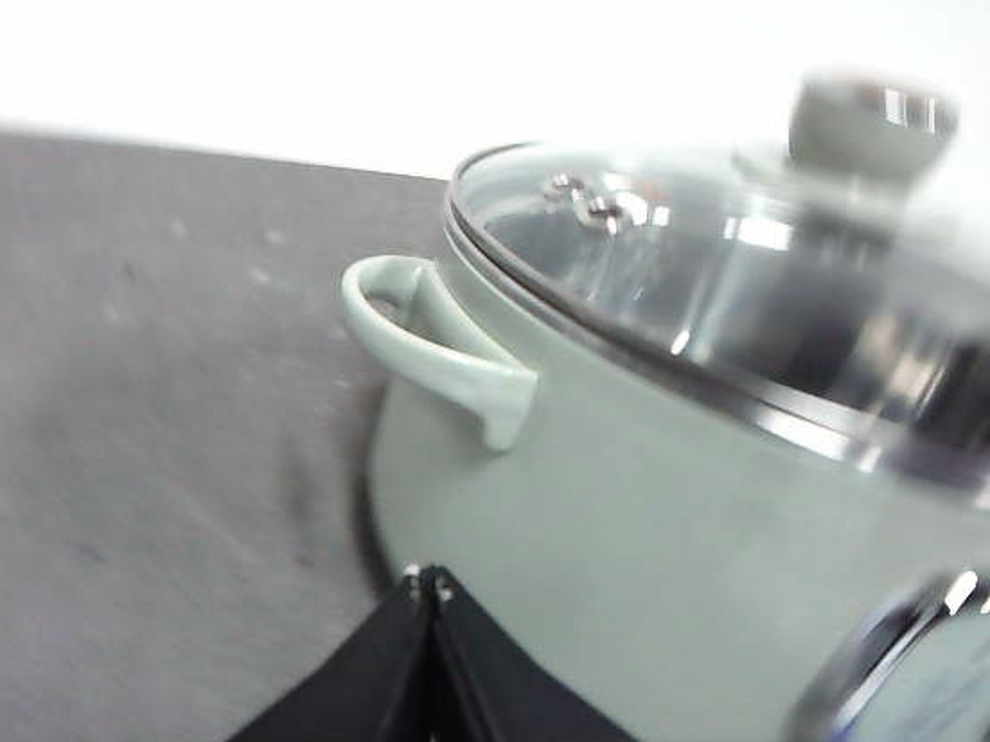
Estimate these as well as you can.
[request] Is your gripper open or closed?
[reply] It looks closed.
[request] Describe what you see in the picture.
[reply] A pale green pot with a clear, metal-rimmed lid sits on a grey surface, with the dark tips of my gripper in front of it and part of another shiny-rimmed object at the lower right.
[request] Vertical misalignment, gripper frame, to the handle at (x=433, y=349): how much and which way?
[reply] Estimate: 2.1 centimeters up.
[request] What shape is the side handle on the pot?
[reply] It is a curved loop that sticks out from the pot's side.
